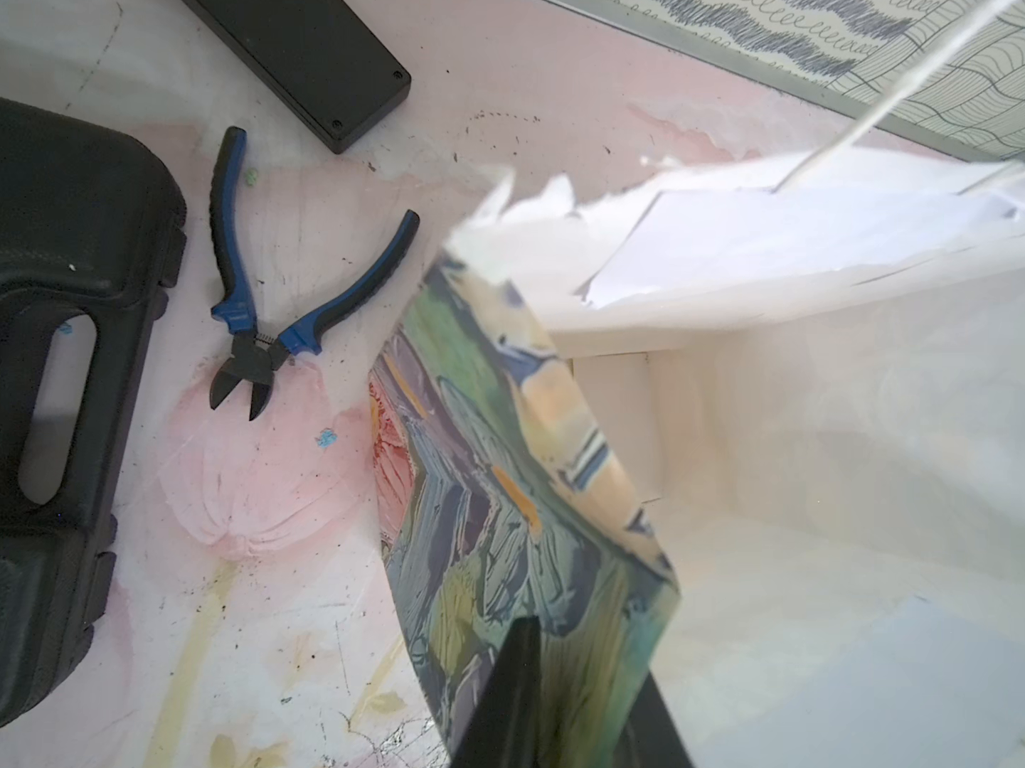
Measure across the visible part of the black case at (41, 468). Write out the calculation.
Physical size ≈ 22.7 cm
Endpoints: (41, 109), (41, 702)
Size in pixels = 702 - 109 = 593 px
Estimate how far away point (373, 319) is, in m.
0.302
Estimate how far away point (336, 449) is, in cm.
28.6
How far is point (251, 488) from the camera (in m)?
0.267
